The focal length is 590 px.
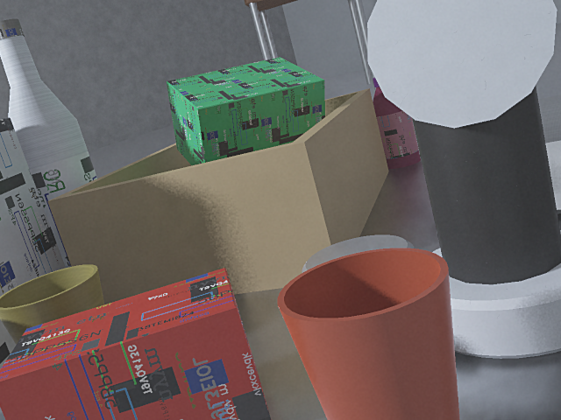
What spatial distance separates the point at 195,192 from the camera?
510 millimetres

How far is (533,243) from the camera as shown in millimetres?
328

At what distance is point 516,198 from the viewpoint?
32.1cm

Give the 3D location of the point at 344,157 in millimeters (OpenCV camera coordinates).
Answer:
(63, -53, 594)

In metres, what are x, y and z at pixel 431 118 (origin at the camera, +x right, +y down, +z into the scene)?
(0.077, -0.047, 0.304)

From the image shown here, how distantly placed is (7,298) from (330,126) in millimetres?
316

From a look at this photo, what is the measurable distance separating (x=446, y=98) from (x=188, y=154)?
0.431m

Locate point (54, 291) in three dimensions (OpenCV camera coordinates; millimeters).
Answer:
(-179, 65, 462)

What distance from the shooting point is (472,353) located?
33.1cm

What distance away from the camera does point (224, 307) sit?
296 millimetres

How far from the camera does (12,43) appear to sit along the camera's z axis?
1.967ft

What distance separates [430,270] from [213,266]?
11.75 inches

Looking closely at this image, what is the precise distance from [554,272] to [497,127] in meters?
0.088

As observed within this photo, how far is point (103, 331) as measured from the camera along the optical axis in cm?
30.9

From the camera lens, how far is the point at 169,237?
531 millimetres

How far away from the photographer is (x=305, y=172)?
0.477 m
